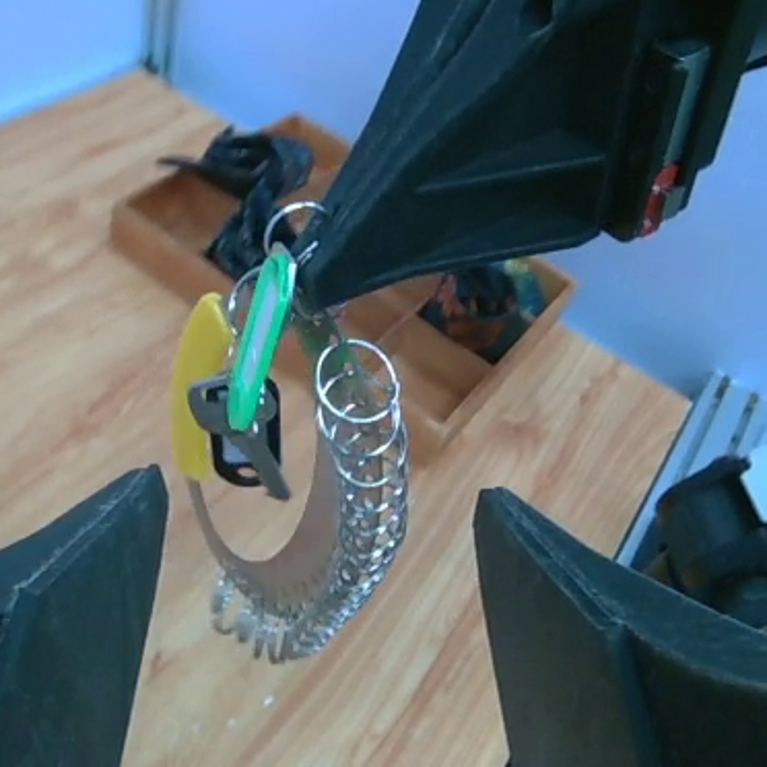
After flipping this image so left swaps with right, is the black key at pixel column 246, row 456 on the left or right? right
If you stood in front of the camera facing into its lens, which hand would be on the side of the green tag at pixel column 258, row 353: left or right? right
